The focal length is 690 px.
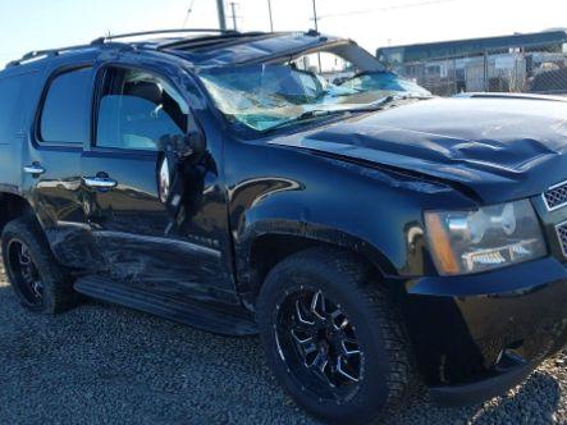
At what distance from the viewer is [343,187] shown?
2999mm

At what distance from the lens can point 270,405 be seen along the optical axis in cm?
363

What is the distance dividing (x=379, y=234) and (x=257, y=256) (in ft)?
2.83

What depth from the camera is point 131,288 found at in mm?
4581

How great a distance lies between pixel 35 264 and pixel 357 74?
287 centimetres

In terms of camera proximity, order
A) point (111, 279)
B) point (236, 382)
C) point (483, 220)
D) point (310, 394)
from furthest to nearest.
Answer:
point (111, 279), point (236, 382), point (310, 394), point (483, 220)

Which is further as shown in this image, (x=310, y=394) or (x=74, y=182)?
(x=74, y=182)

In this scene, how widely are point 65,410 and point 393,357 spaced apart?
1969mm

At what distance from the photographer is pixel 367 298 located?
9.69 feet

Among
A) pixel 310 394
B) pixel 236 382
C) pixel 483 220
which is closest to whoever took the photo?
pixel 483 220

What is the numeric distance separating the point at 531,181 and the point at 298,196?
101 cm

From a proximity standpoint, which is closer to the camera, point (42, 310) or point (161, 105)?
point (161, 105)

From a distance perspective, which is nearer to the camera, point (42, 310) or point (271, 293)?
point (271, 293)

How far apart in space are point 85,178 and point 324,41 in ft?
6.21

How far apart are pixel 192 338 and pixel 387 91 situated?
212 cm

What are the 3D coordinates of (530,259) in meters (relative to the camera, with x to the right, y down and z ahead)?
(1.02, 0.19, 2.83)

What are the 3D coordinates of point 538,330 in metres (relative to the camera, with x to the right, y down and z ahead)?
(1.06, 0.49, 2.82)

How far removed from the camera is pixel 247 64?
4247mm

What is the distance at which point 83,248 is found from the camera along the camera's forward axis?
4787 mm

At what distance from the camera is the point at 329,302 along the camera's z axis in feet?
10.5

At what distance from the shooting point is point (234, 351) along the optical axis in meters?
4.39

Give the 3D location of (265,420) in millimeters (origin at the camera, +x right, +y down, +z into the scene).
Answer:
(-91, 1057, 3470)

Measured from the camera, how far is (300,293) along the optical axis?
327 cm
